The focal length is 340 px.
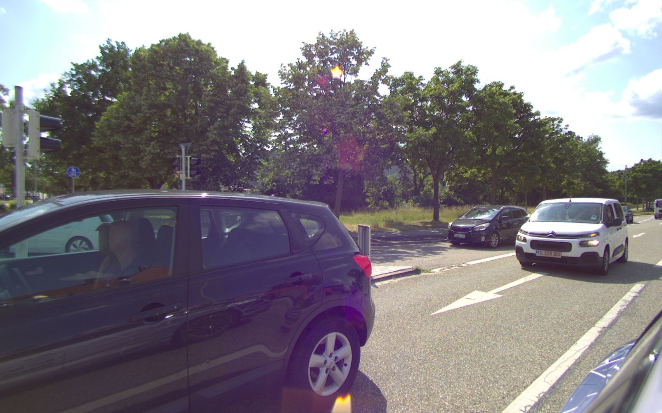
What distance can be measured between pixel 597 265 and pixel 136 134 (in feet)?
73.7

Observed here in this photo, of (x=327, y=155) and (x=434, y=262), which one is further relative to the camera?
(x=327, y=155)

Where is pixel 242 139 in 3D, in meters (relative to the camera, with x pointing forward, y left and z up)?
(21.64, 5.31, 3.85)

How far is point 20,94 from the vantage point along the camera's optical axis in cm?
594

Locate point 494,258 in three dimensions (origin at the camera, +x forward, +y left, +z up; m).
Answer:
(9.74, -4.77, -1.55)

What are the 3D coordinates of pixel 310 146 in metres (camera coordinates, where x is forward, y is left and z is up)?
(19.19, 0.90, 3.06)

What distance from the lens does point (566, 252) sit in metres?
7.51

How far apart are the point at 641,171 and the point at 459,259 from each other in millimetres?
93330

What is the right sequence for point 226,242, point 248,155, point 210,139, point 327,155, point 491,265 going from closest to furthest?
1. point 226,242
2. point 491,265
3. point 327,155
4. point 210,139
5. point 248,155

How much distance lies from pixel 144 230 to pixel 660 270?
10796 mm

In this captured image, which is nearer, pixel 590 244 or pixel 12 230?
pixel 12 230

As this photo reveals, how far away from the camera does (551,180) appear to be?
45182 mm

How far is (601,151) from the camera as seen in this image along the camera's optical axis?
6631 centimetres

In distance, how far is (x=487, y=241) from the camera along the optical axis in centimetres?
1264

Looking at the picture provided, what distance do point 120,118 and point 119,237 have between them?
21204mm

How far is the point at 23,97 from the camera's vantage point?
6.04 m

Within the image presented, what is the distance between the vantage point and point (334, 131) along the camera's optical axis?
20003mm

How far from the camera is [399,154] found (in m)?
19.2

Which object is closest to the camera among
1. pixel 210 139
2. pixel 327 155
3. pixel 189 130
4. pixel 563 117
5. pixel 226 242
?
pixel 226 242

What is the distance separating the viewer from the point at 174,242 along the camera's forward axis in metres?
3.21

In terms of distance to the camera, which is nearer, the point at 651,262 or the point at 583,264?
the point at 583,264

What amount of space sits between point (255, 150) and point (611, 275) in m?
18.1

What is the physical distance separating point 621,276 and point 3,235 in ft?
31.7
